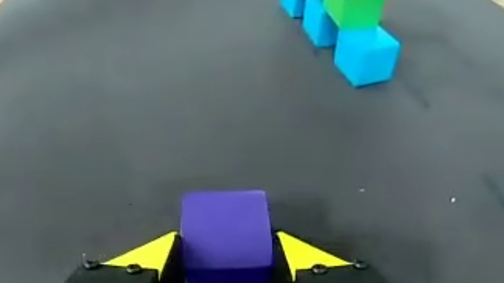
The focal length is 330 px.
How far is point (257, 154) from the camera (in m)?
0.165
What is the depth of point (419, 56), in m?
0.229
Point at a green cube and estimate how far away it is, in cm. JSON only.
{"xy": [350, 8], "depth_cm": 18.8}
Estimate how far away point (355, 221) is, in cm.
13.6
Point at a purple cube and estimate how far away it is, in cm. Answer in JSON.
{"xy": [226, 238], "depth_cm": 9.5}
